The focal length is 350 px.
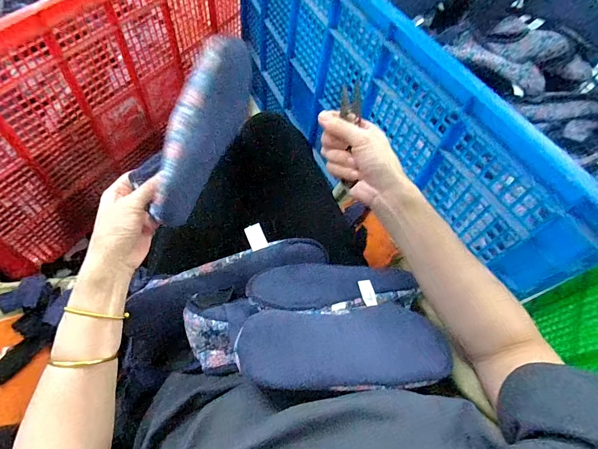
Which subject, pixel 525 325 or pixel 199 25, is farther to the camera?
pixel 199 25

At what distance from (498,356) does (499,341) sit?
1.5 cm

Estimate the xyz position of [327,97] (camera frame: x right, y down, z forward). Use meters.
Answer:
(0.056, -0.255, 0.701)

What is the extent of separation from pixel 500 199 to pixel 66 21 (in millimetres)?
802

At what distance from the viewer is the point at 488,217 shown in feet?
1.520

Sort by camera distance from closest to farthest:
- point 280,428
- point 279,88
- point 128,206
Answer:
point 280,428 → point 128,206 → point 279,88

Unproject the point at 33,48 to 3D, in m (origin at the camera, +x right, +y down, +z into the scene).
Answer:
(-0.484, -0.321, 0.605)

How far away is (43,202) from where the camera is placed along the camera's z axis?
783mm

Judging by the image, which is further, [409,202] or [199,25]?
[199,25]

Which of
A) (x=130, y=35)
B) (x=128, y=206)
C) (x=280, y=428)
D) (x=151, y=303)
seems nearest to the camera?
(x=280, y=428)

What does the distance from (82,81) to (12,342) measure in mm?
565

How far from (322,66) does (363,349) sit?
0.558 m

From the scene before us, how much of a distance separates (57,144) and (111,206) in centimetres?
54.7

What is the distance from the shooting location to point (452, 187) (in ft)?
1.638

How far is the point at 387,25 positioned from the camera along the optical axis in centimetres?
49.9

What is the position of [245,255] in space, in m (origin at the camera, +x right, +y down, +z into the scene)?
(-0.068, 0.039, 0.435)

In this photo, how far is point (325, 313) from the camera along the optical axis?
14.17 inches

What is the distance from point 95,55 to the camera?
2.363 ft

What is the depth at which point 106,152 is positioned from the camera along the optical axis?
0.861 m

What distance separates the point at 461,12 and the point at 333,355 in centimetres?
90.9

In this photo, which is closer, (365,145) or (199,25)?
(365,145)

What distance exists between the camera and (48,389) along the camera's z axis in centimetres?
29.7

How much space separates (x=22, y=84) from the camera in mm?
618
